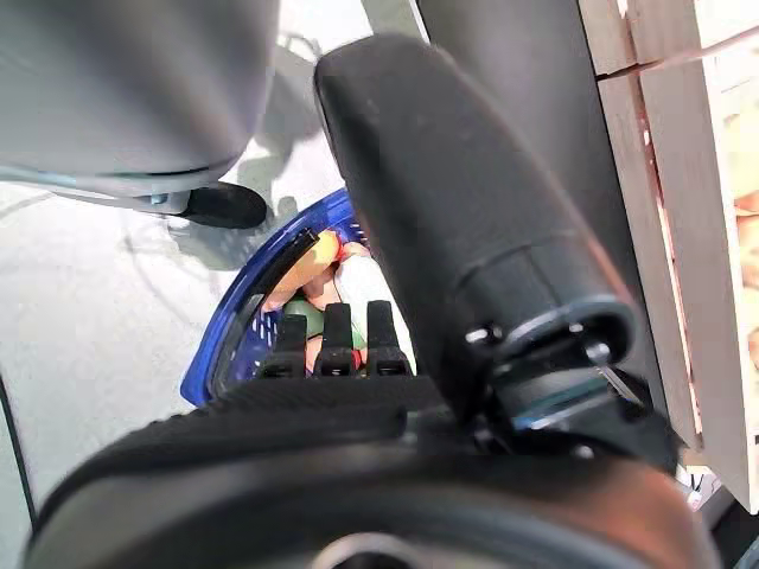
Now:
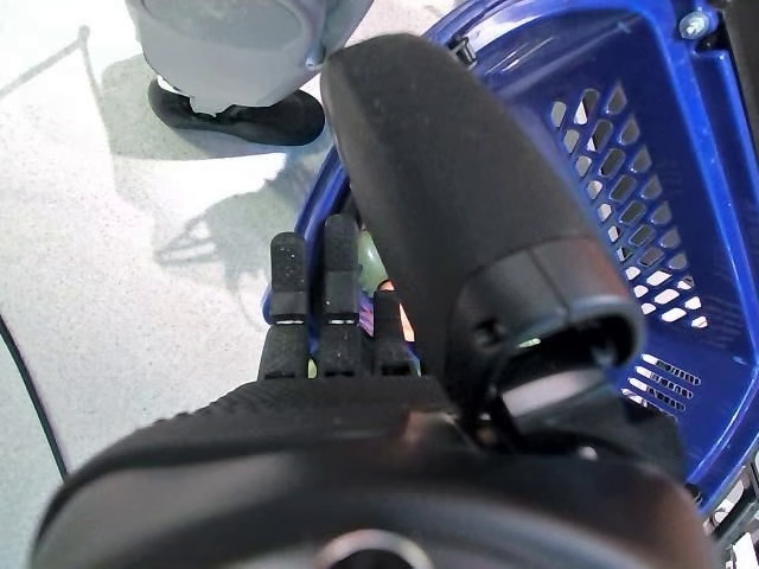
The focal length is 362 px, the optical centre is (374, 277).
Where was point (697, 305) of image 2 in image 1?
hidden
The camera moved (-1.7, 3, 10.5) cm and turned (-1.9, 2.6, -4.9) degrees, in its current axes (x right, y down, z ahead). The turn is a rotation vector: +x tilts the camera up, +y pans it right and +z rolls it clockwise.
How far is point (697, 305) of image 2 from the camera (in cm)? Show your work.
In image 1: hidden, so can't triangulate
Depth by eye: about 27.4 cm
